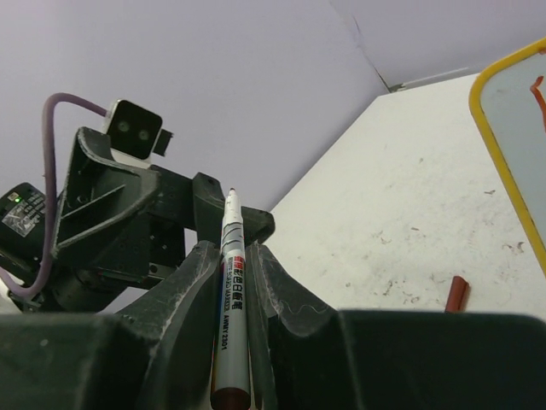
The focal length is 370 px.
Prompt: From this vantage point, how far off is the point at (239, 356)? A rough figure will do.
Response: 9 cm

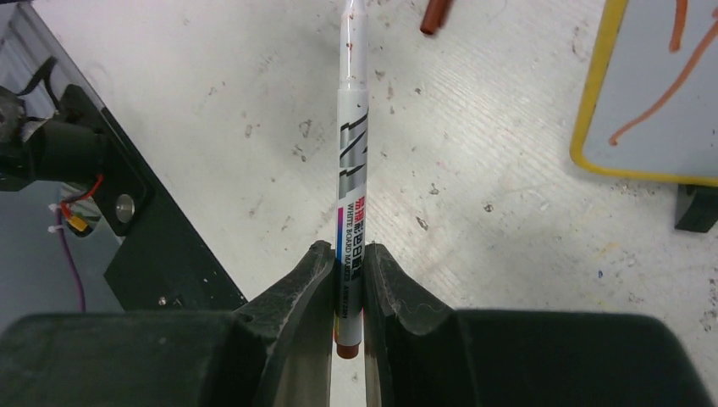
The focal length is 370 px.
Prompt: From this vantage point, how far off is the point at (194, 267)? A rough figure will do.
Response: 35 cm

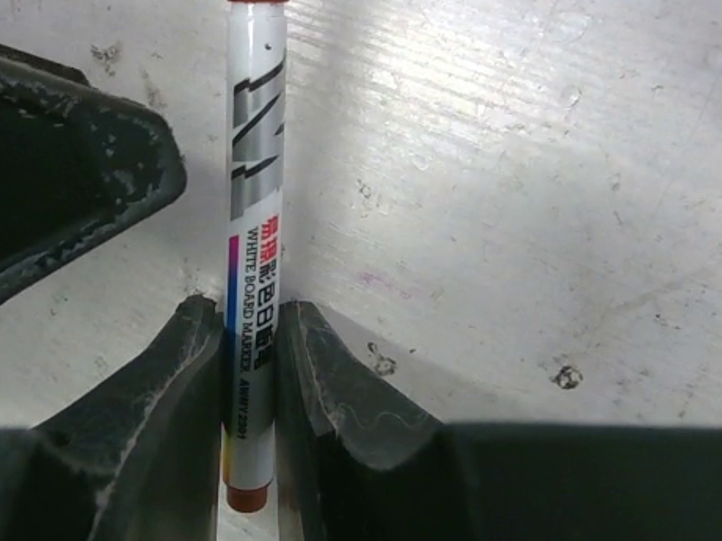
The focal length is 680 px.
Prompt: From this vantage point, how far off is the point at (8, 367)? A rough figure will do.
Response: 17 cm

